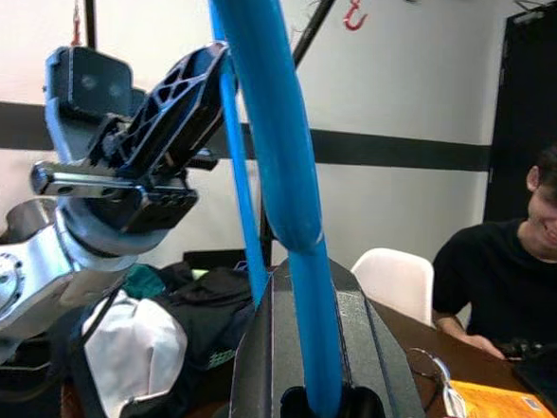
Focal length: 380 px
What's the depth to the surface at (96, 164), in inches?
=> It's roughly 8.0 inches from the lens.
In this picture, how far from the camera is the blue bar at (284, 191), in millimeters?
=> Close to 55 millimeters.
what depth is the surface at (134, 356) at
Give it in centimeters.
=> Approximately 46.5 centimeters.
